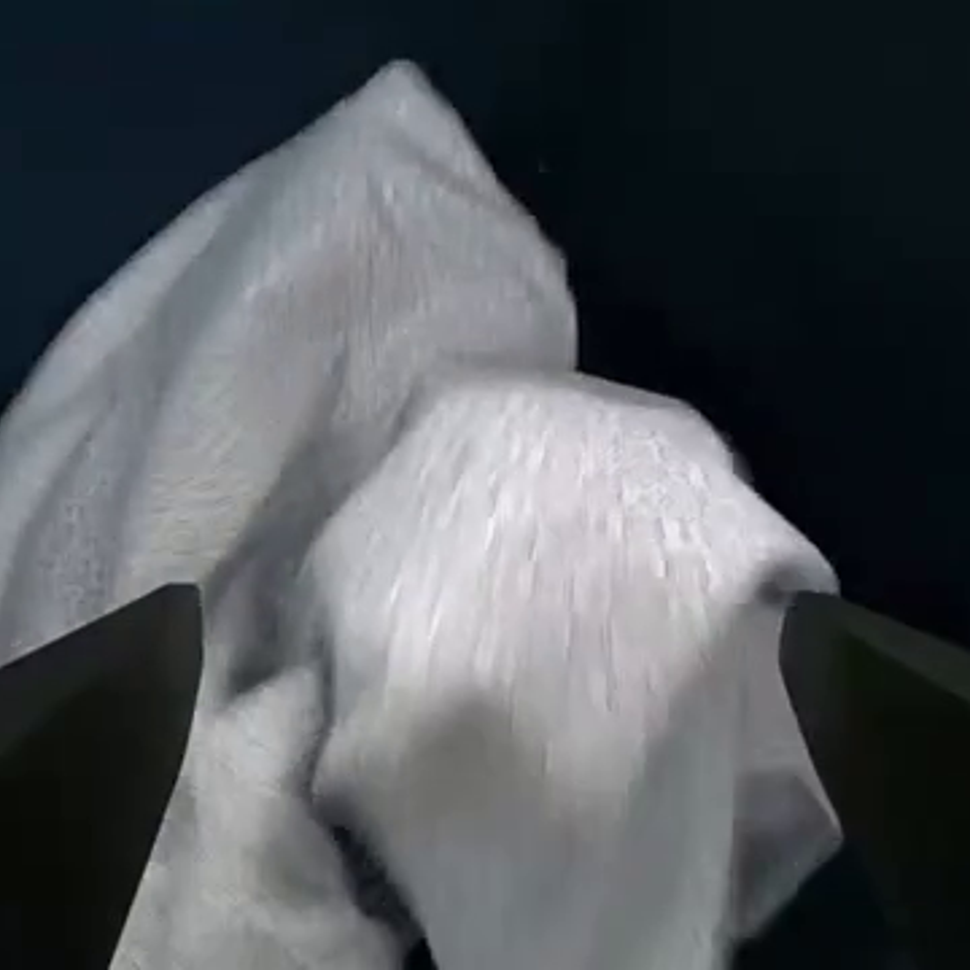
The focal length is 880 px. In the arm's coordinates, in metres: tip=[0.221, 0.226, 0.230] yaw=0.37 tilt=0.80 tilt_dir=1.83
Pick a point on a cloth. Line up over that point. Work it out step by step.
Cloth: at (497, 769)
Where the gripper would land: (428, 738)
Gap right in the picture ≈ 0.014 m
Gap up in the picture ≈ -0.004 m
Picture right, in the arm's axes = (cos(yaw), sin(yaw)) = (cos(0.37), sin(0.37)) = (0.932, 0.362)
Picture up, in the arm's axes = (-sin(yaw), cos(yaw)) = (-0.362, 0.932)
Move = gap right × picture right + gap up × picture up = 0.014 × (0.932, 0.362) + (-0.004) × (-0.362, 0.932) = (0.014, 0.001) m
Target = tip + move = (0.221, 0.226) + (0.014, 0.001) = (0.235, 0.227) m
Length of the move = √(0.014² + 0.001²) = 0.014 m
Lined up before moving (within 0.02 m)? 0.014 < 0.02, so yes
